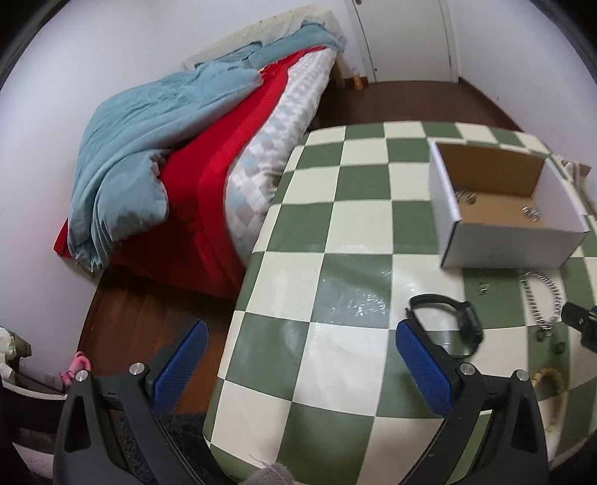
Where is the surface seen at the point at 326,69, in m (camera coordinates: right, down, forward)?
(0.137, -0.958, 0.902)

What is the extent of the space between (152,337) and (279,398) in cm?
93.3

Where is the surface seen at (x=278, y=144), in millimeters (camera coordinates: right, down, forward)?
(-46, -228, 442)

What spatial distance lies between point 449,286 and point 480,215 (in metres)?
0.105

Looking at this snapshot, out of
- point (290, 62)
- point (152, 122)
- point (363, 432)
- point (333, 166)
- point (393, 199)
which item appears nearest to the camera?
point (363, 432)

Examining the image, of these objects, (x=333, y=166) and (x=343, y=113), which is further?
(x=343, y=113)

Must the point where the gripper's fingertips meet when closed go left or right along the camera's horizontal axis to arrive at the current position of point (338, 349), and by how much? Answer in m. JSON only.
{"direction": "right", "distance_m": 0.034}

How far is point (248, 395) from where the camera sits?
185 mm

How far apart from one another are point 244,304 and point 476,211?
0.962 ft

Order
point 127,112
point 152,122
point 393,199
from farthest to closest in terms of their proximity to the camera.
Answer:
point 127,112
point 152,122
point 393,199

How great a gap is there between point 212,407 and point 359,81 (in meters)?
2.273

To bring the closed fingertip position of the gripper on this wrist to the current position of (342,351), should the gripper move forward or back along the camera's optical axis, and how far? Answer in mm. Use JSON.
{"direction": "forward", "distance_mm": 56}

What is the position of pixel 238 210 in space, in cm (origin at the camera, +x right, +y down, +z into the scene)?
(-9.9, -6.9, 35.8)

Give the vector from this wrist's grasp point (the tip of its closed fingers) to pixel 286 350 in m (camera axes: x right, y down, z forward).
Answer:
(-0.012, 0.057, 0.071)

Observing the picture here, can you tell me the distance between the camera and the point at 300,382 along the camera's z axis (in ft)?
0.592

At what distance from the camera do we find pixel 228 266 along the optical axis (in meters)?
0.427

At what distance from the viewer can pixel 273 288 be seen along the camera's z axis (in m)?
0.245

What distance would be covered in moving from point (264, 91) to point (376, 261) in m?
0.676

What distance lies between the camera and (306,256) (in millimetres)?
255

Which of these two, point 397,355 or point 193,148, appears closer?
point 397,355

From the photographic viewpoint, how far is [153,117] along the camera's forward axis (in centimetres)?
45.5

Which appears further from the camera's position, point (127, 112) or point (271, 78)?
point (271, 78)

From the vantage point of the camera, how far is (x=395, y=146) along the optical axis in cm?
31.8

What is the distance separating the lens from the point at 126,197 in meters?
0.328

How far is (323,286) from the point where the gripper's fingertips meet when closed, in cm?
10.0

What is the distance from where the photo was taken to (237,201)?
0.355m

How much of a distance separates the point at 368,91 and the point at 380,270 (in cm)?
196.5
